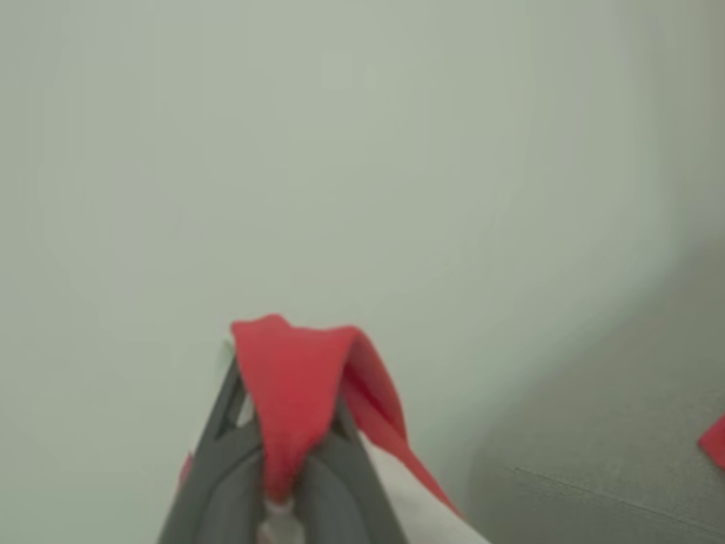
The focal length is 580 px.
For this image, determine the depth of the point at x=684, y=89. I need it in millimeters. 1176 mm.
Please tell me the depth of the point at x=27, y=491 as seen from the camera. I need it in millimeters. 591 mm.
What depth would a depth sensor at the camera report for the point at x=41, y=15? I need it in millimeters. 585 mm.
Identify the one closer to the camera: the point at x=28, y=116 or the point at x=631, y=172. The point at x=28, y=116.
How much distance separates the camera from the point at x=525, y=313? I need it in millimeters. 994 mm.
how far the point at x=27, y=491 from the point at x=41, y=15
I need it in millimeters. 529 mm.
Need depth of the point at x=651, y=128 from the camera. I need it in millimeters. 1130 mm.
